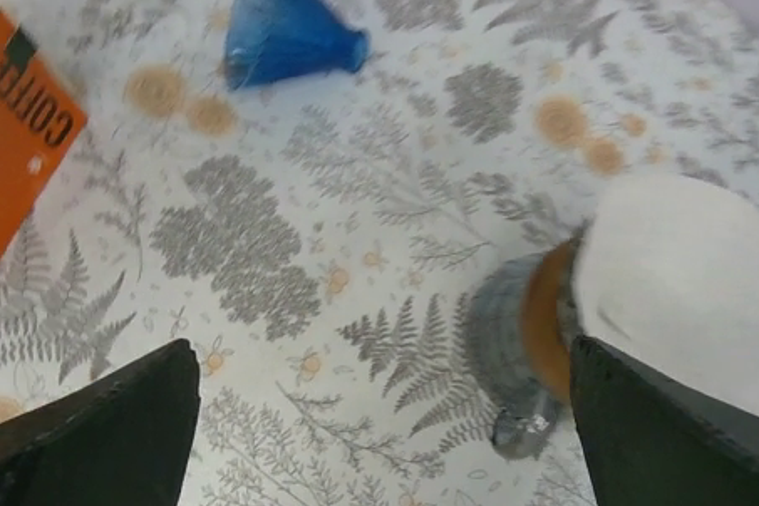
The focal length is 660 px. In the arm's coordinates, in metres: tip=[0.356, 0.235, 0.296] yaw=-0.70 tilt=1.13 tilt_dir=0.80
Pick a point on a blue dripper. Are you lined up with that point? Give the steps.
Blue dripper: at (287, 34)
Going straight down, the gripper lands at: (327, 414)
Error right in the picture ≈ -0.031 m
Error up in the picture ≈ 0.229 m
Picture right, in the arm's axes = (cos(yaw), sin(yaw)) = (cos(-0.70), sin(-0.70)) = (0.765, -0.644)
Picture up, in the arm's axes = (-sin(yaw), cos(yaw)) = (0.644, 0.765)
Move = error right × picture right + error up × picture up = -0.031 × (0.765, -0.644) + 0.229 × (0.644, 0.765) = (0.124, 0.195) m
Goal = tip + move = (0.356, 0.235) + (0.124, 0.195) = (0.480, 0.430) m
Distance to move = √(0.124² + 0.195²) = 0.231 m
Lined up (within 0.02 m)? 0.231 ≥ 0.02, so no
